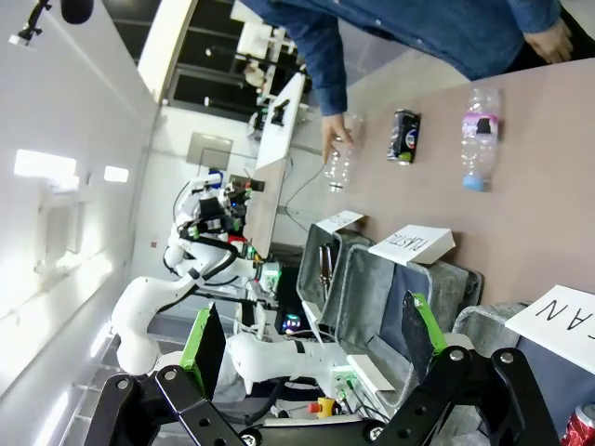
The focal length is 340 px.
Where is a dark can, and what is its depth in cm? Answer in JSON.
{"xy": [404, 137], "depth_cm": 65.2}
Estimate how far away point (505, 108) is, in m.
0.429
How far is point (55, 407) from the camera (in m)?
2.271
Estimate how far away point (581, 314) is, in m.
0.234
